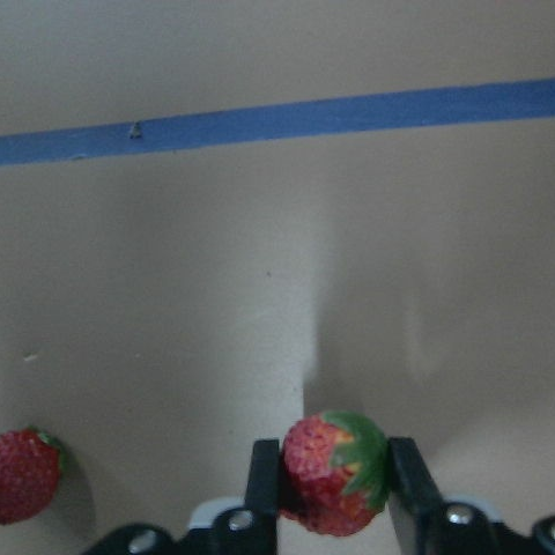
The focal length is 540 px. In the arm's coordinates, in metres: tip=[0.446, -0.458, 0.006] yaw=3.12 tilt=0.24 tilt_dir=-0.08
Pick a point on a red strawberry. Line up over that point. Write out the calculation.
Red strawberry: pixel (9, 479)
Going straight down, the gripper lands at: (333, 472)
Offset right in the image ≈ -0.105 m
Offset up in the image ≈ -0.005 m
Image right, in the arm's axes = (cos(yaw), sin(yaw)) = (cos(3.12), sin(3.12)) = (-1.000, 0.022)
Image up, in the arm's axes = (-sin(yaw), cos(yaw)) = (-0.022, -1.000)
Move = offset right * image right + offset up * image up = -0.105 * (-1.000, 0.022) + (-0.005) * (-0.022, -1.000) = (0.105, 0.003) m
New position = tip + move = (0.446, -0.458) + (0.105, 0.003) = (0.551, -0.455) m
Length of the move = sqrt(0.105^2 + 0.003^2) = 0.105 m
Already lined up (within 0.02 m)? 0.105 >= 0.02, so no
